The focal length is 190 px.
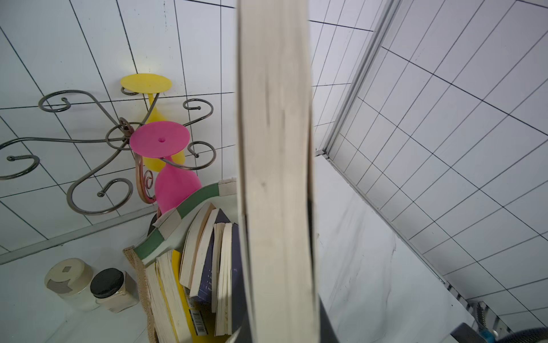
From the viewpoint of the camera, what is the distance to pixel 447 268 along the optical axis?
2.079 feet

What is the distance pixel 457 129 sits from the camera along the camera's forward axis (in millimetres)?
525

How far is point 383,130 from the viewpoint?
0.69 m

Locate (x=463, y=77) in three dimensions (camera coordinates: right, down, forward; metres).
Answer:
(0.456, -0.226, 0.489)

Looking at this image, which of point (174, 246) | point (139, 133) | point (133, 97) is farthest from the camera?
point (133, 97)

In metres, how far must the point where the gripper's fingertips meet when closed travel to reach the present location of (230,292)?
0.24

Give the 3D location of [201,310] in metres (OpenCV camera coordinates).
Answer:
(-0.125, 0.195, 0.289)

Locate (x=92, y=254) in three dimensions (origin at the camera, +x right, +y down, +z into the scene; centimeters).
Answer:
(-44.2, 17.7, 44.4)

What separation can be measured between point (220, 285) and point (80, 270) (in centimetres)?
25.9

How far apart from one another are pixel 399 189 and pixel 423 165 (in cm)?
11.5

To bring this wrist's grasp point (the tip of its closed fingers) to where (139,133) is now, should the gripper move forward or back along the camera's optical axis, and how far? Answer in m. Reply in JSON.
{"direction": "forward", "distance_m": 0.179}

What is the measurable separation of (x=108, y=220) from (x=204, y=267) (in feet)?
1.26

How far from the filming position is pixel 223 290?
287mm

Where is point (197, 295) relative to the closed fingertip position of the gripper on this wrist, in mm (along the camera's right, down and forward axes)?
(-126, 117, 184)

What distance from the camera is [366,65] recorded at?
0.67m

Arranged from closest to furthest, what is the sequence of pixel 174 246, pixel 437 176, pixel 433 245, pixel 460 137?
pixel 174 246 → pixel 460 137 → pixel 437 176 → pixel 433 245

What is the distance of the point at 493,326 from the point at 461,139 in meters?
0.51

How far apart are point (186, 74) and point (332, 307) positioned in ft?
1.49

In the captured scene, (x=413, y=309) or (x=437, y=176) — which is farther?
(x=437, y=176)

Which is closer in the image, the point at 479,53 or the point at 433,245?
the point at 479,53

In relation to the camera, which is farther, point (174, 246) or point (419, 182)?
point (419, 182)

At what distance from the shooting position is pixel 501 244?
0.51m

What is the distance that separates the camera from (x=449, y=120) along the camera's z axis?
533 mm

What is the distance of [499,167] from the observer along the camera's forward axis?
0.48 meters

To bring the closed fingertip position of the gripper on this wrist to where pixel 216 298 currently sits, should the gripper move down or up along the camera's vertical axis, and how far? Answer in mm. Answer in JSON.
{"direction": "down", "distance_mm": 131}

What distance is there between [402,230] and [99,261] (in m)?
0.91

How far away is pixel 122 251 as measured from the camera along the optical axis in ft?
1.51
